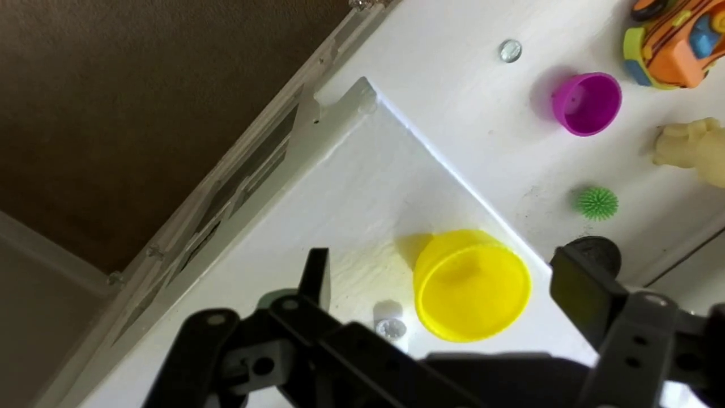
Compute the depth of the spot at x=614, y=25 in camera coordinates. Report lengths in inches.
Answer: Approximately 15.8 inches.
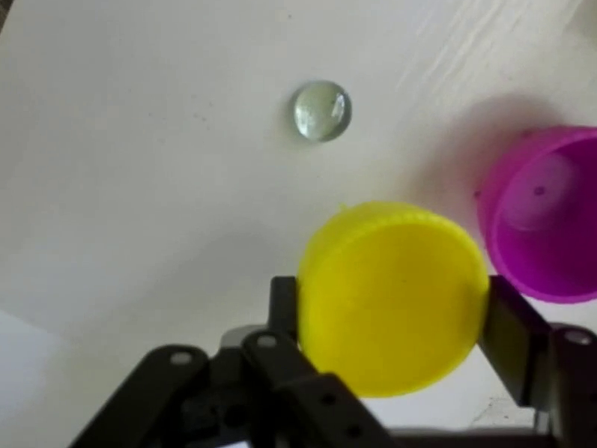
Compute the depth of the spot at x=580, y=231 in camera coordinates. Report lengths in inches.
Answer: Approximately 8.3 inches.
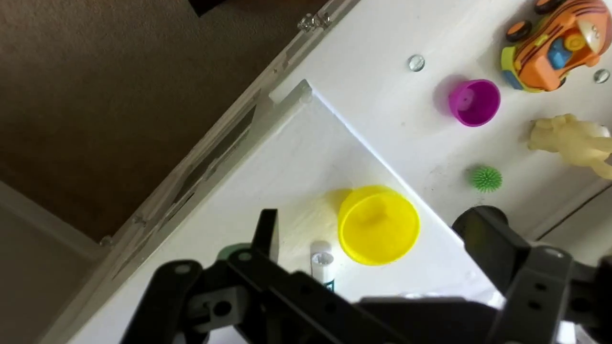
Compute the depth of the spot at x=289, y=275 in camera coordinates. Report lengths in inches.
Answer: Approximately 3.8 inches.
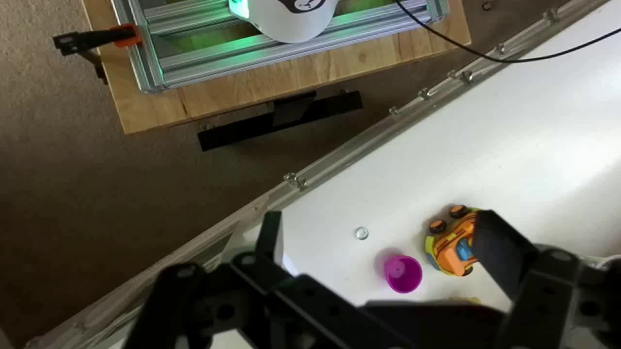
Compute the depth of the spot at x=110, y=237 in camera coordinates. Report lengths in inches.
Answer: Approximately 56.4 inches.
